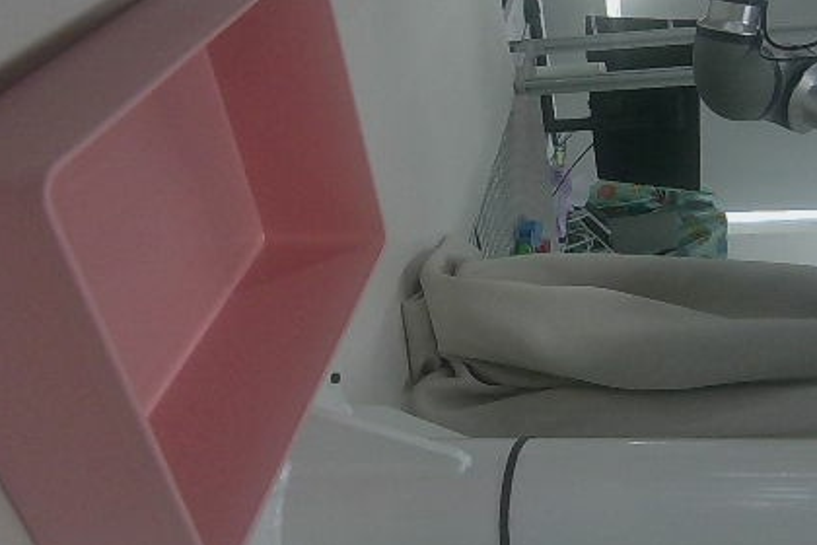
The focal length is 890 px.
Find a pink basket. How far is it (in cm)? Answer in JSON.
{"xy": [135, 250], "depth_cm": 55.9}
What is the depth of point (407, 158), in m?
1.12
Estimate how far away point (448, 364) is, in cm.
109.0
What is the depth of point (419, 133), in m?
1.18
